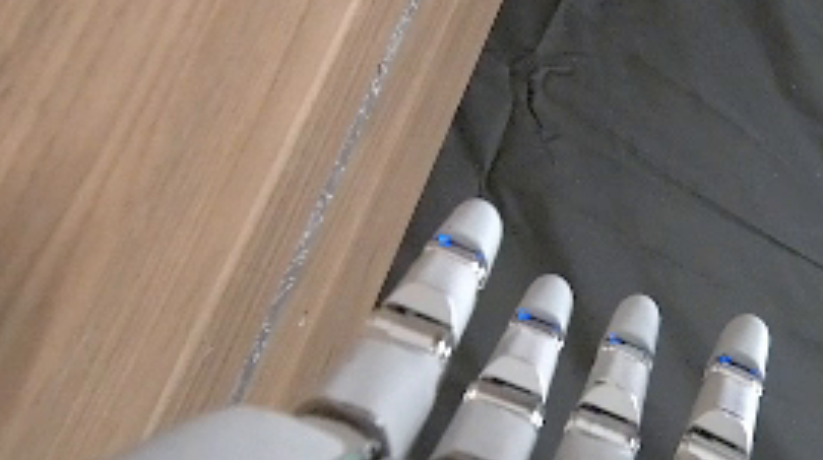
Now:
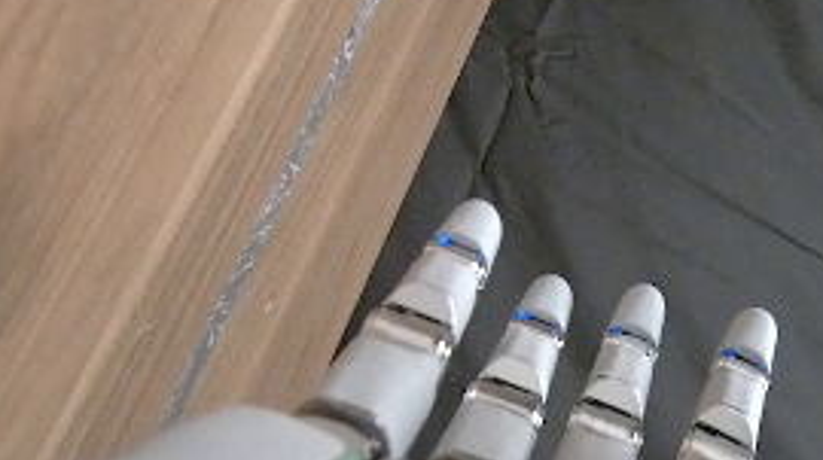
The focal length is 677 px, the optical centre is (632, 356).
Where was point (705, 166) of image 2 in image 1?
[699, 175]
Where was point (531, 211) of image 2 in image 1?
[533, 222]
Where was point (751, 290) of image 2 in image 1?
[744, 295]
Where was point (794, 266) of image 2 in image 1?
[784, 271]
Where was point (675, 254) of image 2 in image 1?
[670, 261]
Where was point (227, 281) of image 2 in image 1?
[271, 303]
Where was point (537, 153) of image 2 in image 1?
[539, 167]
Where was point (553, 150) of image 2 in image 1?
[554, 163]
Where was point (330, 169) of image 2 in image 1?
[356, 193]
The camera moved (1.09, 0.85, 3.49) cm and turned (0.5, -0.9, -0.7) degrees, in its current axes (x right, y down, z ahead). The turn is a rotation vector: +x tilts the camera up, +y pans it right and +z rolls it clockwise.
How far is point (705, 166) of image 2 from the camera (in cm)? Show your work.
In image 1: (699, 175)
Lens distortion: small, but non-square pixels can throw off triangulation
Depth by eye ≈ 73.6 cm
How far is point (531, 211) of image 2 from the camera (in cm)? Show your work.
In image 1: (533, 222)
Lens distortion: small, but non-square pixels can throw off triangulation
Depth by eye ≈ 67.1 cm
